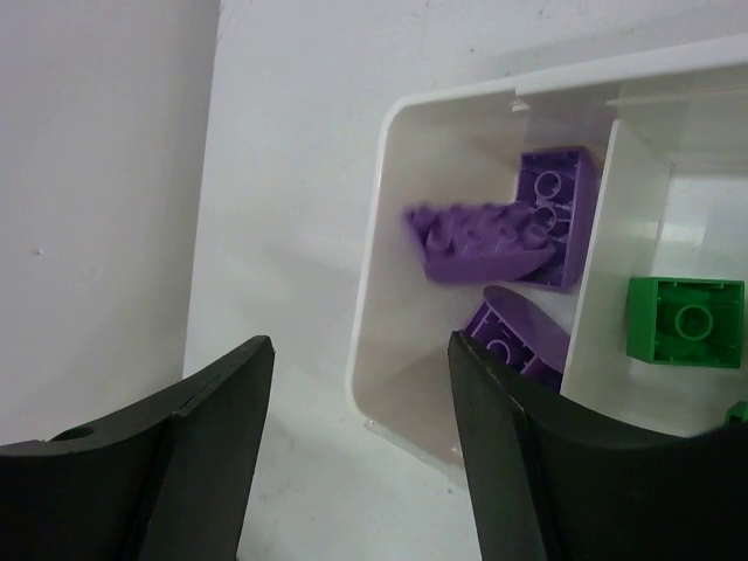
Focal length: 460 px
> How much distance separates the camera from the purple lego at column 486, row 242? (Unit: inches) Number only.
8.0
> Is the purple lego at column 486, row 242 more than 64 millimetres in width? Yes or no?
no
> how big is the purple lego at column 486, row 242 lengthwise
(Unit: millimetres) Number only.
59
